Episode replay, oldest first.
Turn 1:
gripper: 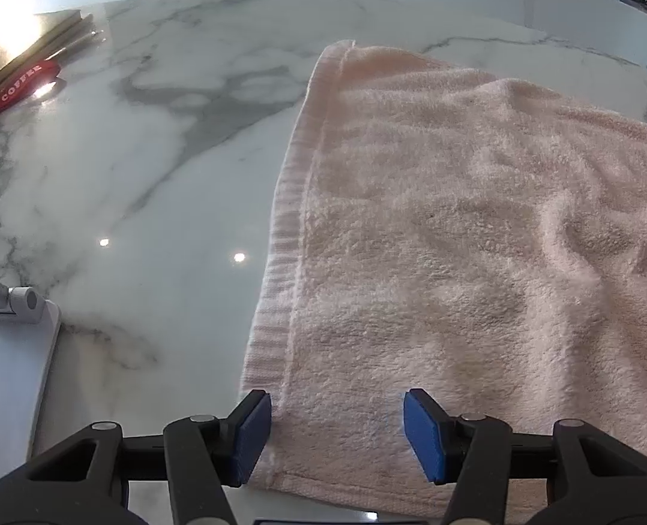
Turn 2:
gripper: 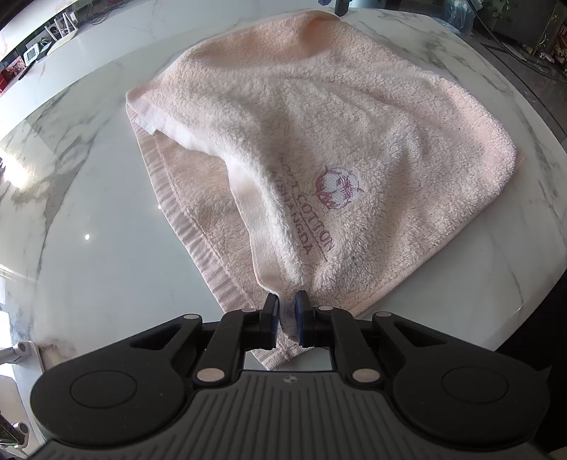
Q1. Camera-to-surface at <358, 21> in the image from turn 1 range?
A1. 38.8 cm

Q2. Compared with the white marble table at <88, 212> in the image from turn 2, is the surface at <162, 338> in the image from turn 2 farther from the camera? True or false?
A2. false

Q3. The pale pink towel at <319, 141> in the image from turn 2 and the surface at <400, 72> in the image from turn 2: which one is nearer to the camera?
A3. the pale pink towel at <319, 141> in the image from turn 2

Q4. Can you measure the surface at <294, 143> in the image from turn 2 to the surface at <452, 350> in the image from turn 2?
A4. 17.0 cm

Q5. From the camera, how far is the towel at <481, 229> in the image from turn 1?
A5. 21.6 cm

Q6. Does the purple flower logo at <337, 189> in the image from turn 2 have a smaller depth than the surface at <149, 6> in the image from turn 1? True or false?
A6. true

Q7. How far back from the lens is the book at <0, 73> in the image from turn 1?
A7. 31.2 cm

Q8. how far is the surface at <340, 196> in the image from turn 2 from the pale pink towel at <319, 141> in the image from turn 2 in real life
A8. 4.9 cm

